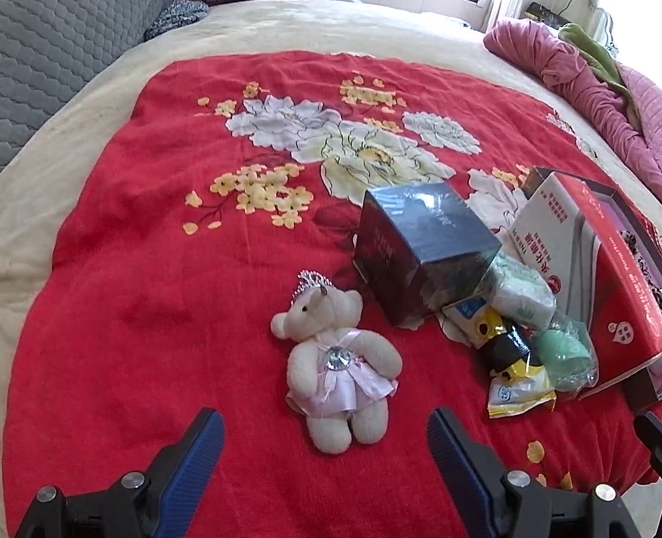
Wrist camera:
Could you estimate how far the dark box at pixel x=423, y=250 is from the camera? 19.1 cm
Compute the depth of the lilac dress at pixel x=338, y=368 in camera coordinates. 17.9 cm
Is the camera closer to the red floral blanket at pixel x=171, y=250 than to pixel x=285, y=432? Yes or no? No
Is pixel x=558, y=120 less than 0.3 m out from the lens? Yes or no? No
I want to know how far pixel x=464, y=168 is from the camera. 35.6 cm
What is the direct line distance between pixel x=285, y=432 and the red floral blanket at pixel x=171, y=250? 16.4 cm
